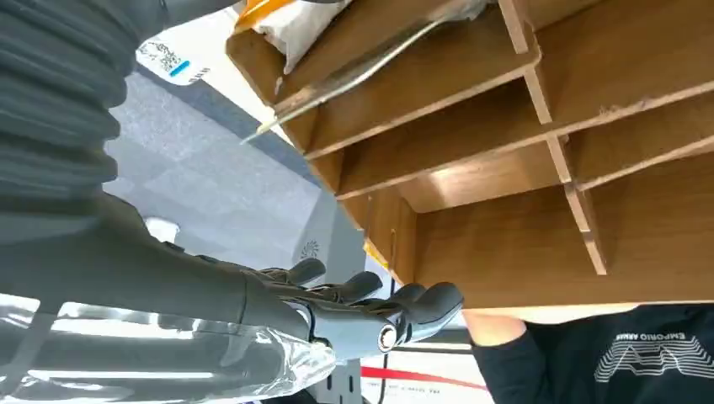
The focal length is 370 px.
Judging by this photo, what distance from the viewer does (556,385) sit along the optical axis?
0.650 metres

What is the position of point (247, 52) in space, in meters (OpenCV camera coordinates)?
(-0.045, -0.063, 0.150)

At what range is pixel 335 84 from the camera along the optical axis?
0.128m

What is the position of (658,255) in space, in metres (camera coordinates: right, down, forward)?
(0.123, 0.021, 0.147)

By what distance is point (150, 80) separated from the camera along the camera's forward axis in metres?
1.296

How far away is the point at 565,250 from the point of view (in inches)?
6.67

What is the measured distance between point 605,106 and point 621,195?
7.7 cm

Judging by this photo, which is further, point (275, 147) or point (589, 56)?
point (275, 147)

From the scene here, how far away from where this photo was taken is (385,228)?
203 millimetres

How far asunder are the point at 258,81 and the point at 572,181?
128 mm

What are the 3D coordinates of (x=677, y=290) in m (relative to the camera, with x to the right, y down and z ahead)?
(0.123, 0.033, 0.139)

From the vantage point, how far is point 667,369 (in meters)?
0.603

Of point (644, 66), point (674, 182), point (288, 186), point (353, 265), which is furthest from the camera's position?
point (288, 186)

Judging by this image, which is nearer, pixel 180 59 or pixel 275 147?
pixel 180 59

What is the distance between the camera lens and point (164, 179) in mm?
1910

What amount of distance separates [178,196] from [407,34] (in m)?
2.196

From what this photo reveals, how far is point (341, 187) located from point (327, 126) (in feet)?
0.100

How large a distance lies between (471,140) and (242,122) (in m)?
1.424

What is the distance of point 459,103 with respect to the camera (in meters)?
0.156

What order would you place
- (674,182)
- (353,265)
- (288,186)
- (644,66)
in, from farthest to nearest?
1. (288,186)
2. (353,265)
3. (674,182)
4. (644,66)

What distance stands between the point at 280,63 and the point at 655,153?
0.480 feet

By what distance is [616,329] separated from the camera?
0.650 m

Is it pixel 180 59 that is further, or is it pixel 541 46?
pixel 180 59
